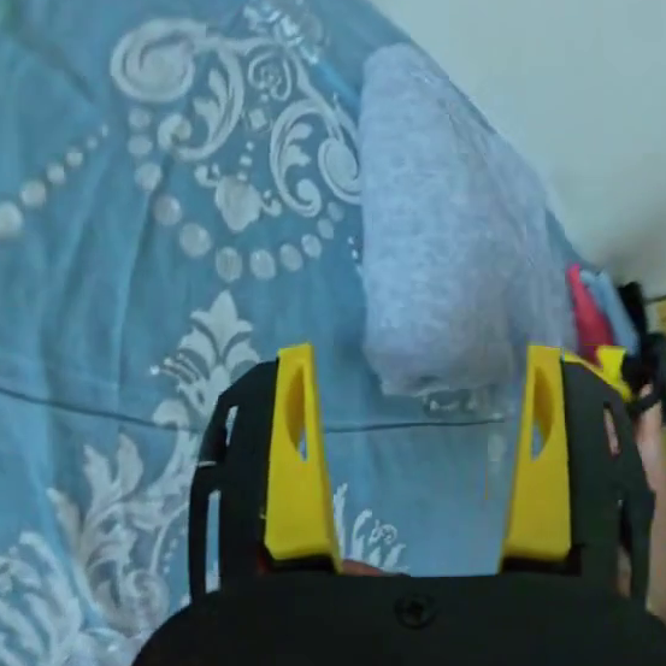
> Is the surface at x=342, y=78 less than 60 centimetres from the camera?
Yes.
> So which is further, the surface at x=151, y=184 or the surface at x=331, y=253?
The surface at x=331, y=253.
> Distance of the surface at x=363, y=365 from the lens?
27.8 centimetres.
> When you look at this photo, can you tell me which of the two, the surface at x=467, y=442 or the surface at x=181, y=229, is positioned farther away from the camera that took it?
The surface at x=467, y=442.
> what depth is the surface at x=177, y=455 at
18.4 centimetres.
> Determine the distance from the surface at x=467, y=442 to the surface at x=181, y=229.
34.8 centimetres.
